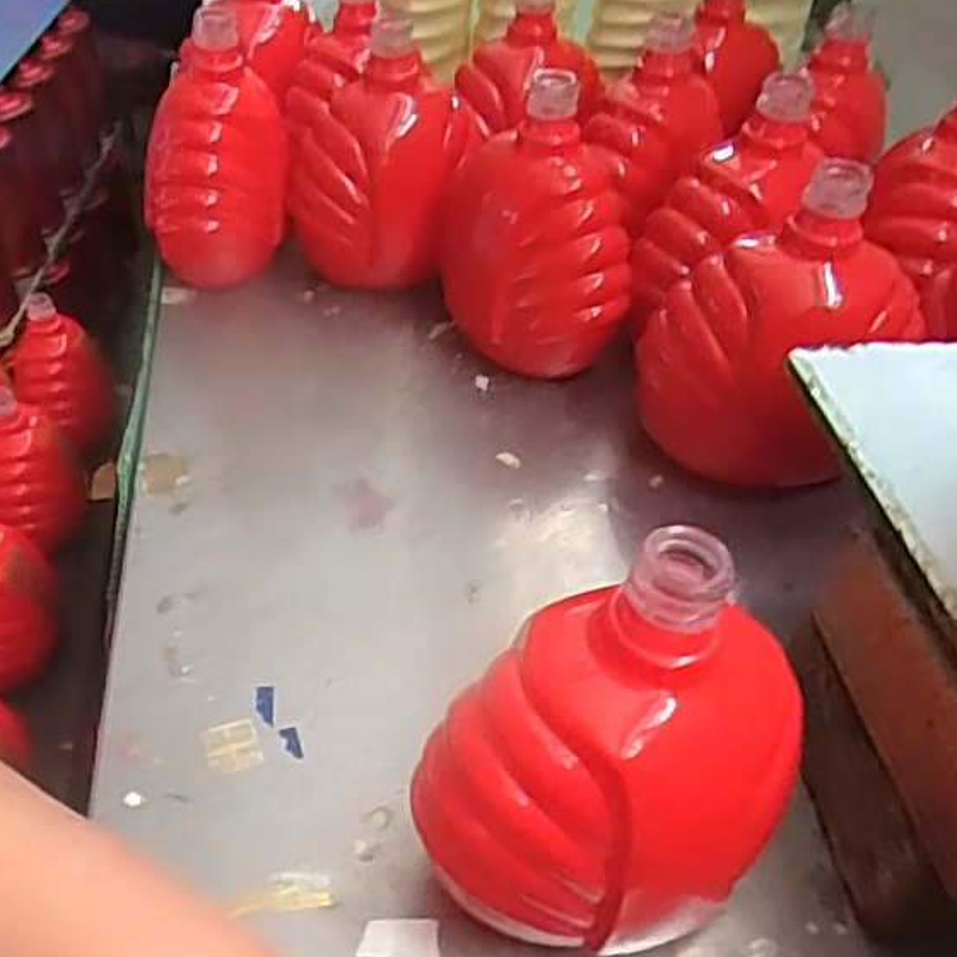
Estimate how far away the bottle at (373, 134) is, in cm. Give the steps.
Edges: (406, 19), (313, 271)
Real size: about 18.4 cm
Size in pixels = sqrt((406 - 313)^2 + (271 - 19)^2) = 269 px
Focal length: about 960 px
Depth = focal length * real size / size in pixels = 960 * 18.4 / 269 = 65.7 cm
